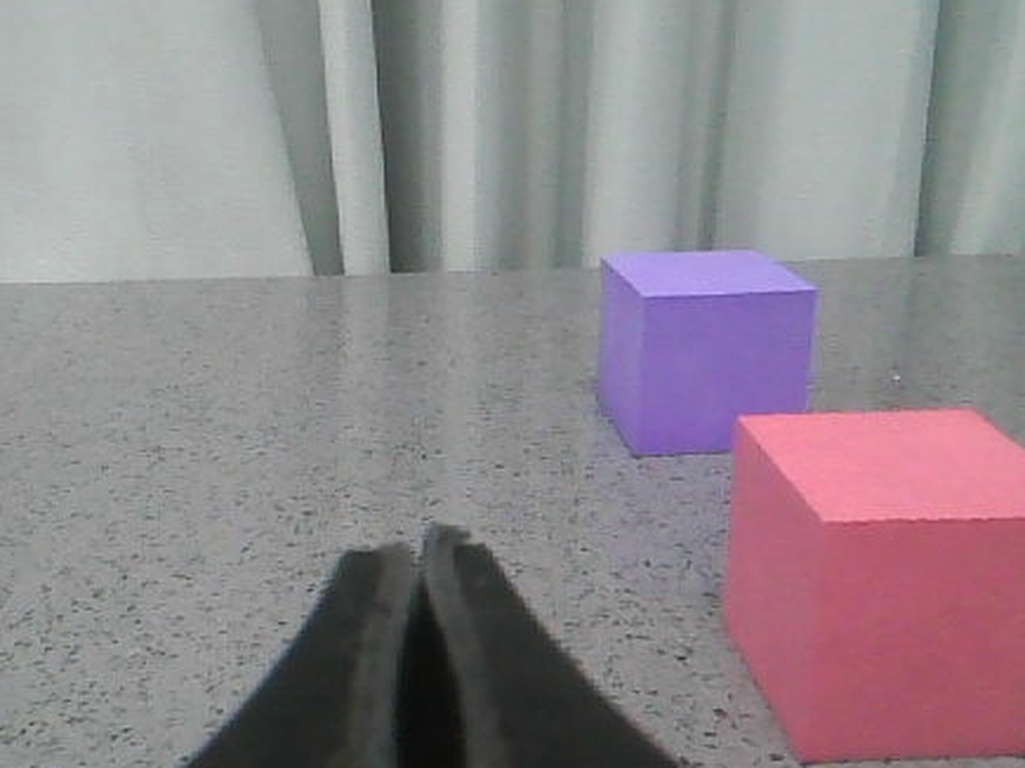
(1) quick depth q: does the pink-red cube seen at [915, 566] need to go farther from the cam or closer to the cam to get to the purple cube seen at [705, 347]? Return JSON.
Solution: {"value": "farther"}
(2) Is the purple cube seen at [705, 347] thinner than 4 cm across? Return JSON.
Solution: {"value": false}
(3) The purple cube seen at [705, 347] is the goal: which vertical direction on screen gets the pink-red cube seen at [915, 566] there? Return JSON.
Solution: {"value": "up"}
